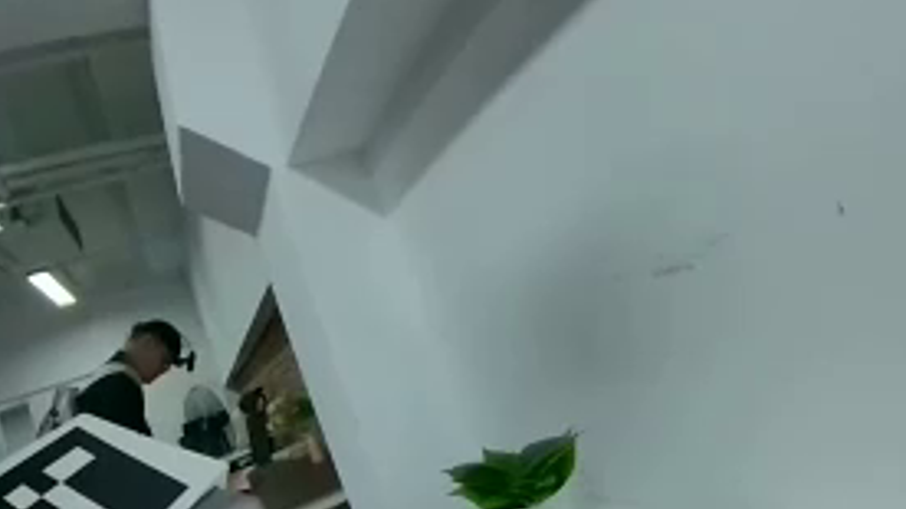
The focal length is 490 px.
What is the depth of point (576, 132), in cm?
54.2
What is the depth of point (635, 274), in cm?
53.1
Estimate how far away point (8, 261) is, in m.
3.87
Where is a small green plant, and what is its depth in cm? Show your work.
Position in the image: (507, 481)
Edge pixels: (458, 491), (573, 464)
Size in the image = sqrt((573 - 458)^2 + (491 - 464)^2) = 118 px
Actual size ≈ 14.0 cm
Depth = focal length * actual size / size in the image = 490 * 14.0 / 118 = 58.1 cm
